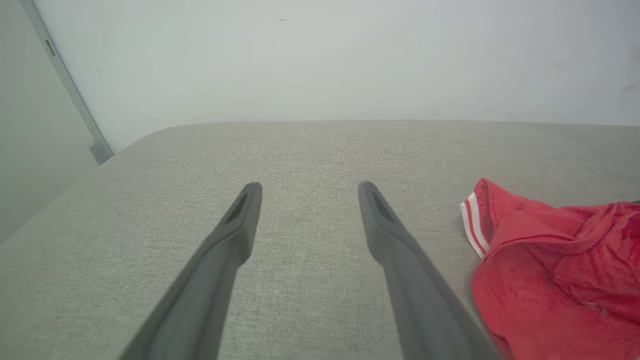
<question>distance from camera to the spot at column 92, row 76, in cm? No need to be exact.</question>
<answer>64 cm.</answer>
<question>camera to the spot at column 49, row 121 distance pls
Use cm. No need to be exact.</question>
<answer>60 cm.</answer>
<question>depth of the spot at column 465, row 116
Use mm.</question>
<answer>634 mm.</answer>
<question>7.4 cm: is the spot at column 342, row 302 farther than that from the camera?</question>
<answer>Yes.</answer>
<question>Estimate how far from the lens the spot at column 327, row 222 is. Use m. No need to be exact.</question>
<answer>0.24 m.</answer>
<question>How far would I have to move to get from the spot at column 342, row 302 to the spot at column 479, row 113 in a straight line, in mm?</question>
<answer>649 mm.</answer>
